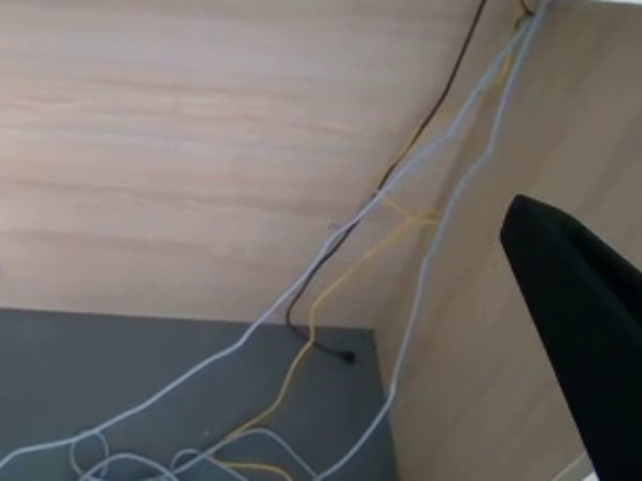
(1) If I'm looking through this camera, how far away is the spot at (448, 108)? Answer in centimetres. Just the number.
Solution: 103.4
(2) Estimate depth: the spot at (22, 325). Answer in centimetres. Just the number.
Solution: 126.2
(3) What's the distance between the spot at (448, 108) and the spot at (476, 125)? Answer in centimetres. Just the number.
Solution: 5.0
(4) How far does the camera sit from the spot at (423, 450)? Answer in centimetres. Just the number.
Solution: 117.8
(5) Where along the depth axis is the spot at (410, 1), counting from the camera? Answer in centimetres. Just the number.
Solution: 92.2
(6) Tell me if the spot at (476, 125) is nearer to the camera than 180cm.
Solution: Yes
